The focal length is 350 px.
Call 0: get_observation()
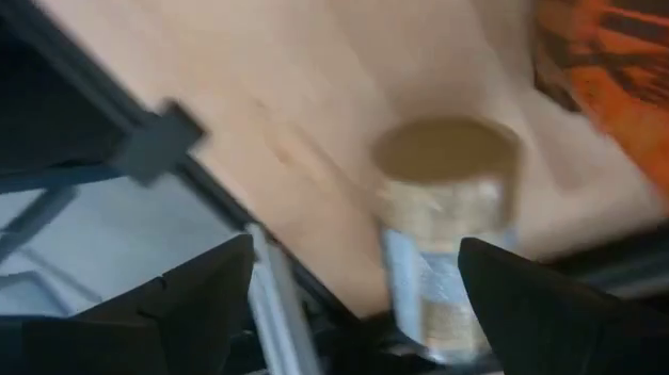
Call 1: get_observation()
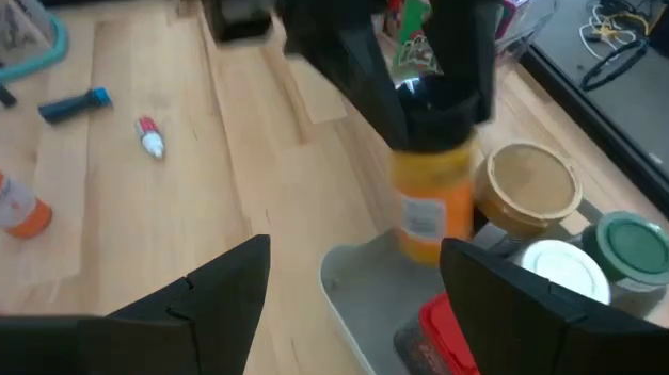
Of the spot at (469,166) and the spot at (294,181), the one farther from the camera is the spot at (294,181).
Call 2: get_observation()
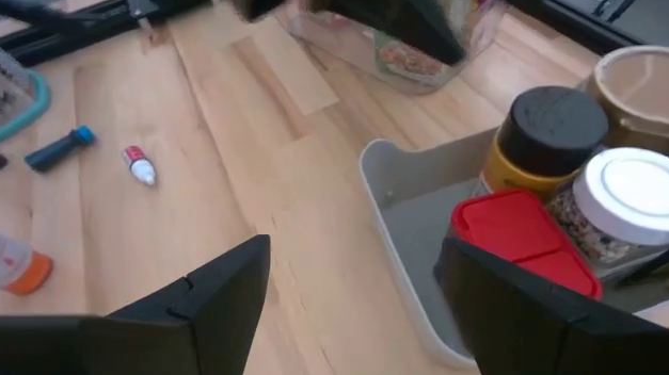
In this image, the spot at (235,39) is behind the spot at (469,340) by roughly 361 mm.
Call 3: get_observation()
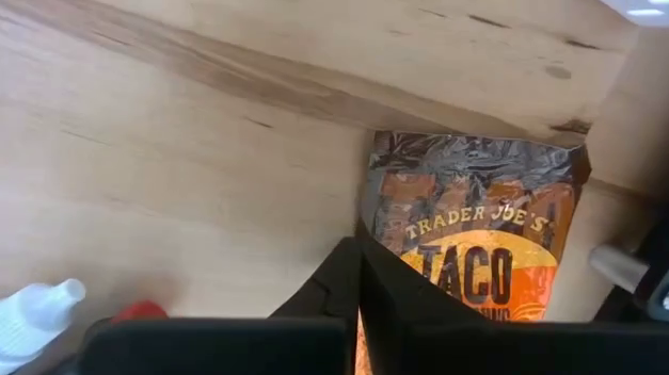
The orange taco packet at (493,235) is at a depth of 102 mm.
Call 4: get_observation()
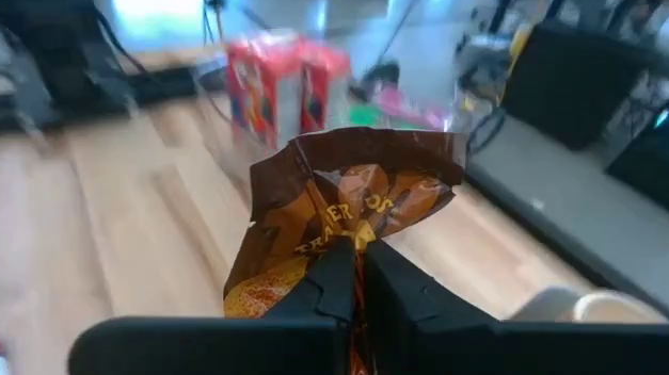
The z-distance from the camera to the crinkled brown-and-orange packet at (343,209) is 113 mm.
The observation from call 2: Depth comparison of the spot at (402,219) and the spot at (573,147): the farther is the spot at (402,219).
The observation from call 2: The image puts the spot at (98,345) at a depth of 37 mm.
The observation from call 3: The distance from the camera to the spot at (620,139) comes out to 111 mm.
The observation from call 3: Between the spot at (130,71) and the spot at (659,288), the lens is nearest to the spot at (130,71).
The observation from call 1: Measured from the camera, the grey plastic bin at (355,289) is 285 mm away.
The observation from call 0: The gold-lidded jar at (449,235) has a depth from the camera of 132 mm.
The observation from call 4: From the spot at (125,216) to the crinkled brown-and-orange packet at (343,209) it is 304 mm.
